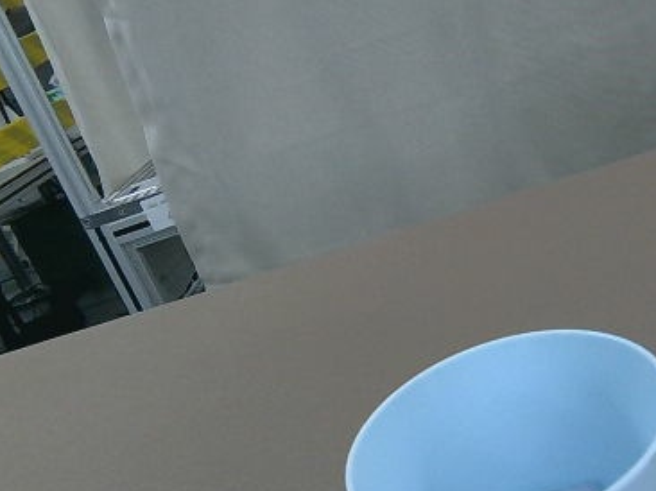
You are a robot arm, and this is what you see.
distance camera to pixel (529, 131)	113 cm.
nearest to cam (pixel (34, 108)|pixel (17, 457))	Pixel (17, 457).
pixel (43, 9) vs pixel (556, 382) depth delta	115 cm.
pixel (552, 129) observed depth	112 cm.
pixel (321, 45) distance from lens	113 cm.
